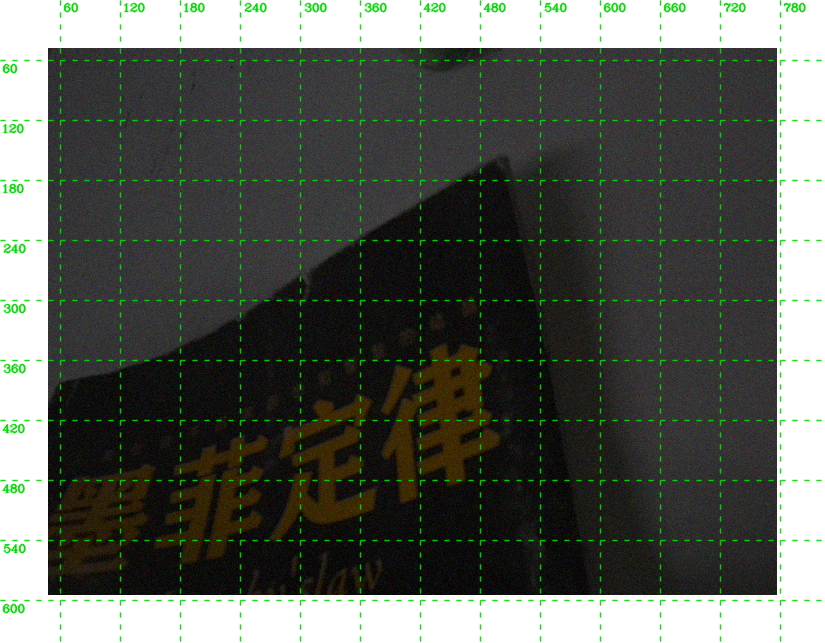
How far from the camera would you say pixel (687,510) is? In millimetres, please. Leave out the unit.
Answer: 92
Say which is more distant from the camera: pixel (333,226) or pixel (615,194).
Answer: pixel (333,226)
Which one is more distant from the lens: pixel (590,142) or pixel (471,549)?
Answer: pixel (590,142)
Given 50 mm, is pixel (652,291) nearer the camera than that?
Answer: No
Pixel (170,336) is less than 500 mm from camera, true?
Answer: Yes
